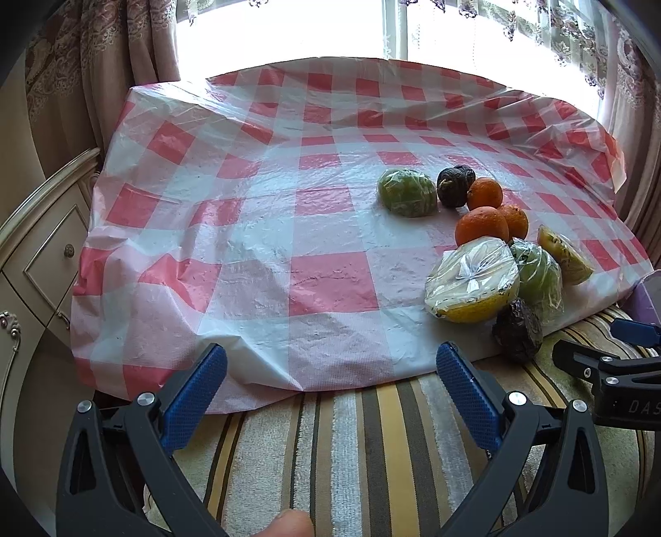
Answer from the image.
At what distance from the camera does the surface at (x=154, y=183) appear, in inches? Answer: Roughly 9.6 in
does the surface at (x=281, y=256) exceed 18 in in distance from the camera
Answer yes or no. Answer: No
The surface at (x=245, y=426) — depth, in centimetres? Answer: Roughly 10.7 cm
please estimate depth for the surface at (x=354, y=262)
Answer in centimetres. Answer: Roughly 18.5 cm
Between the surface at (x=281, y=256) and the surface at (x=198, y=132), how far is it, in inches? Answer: Roughly 10.5 in
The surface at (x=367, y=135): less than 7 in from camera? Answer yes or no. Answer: No
